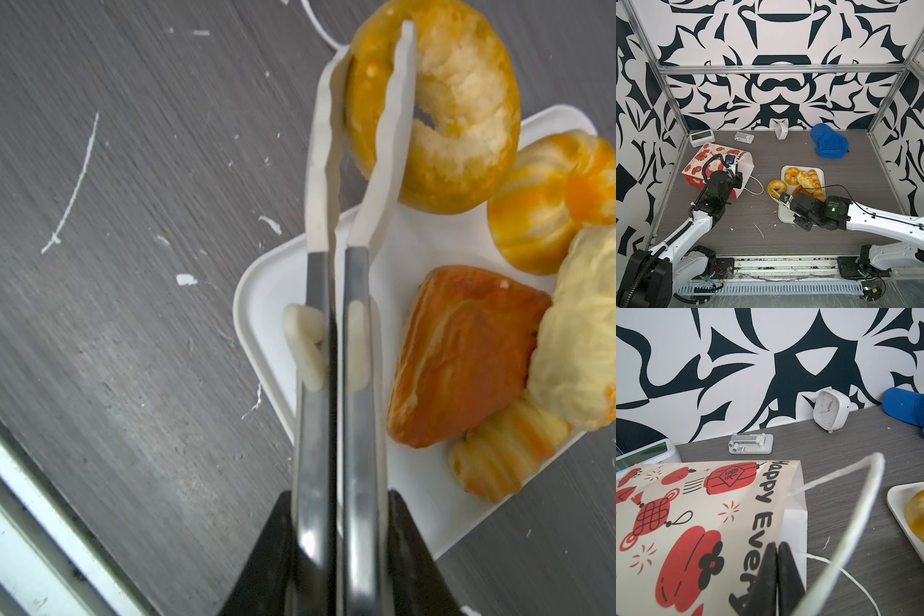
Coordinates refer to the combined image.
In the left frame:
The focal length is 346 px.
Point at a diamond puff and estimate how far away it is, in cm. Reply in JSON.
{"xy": [461, 352], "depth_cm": 21.0}
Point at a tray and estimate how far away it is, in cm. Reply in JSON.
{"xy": [263, 299], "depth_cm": 21.5}
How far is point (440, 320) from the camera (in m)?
0.218
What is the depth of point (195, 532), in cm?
20.8
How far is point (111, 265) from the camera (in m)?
0.196
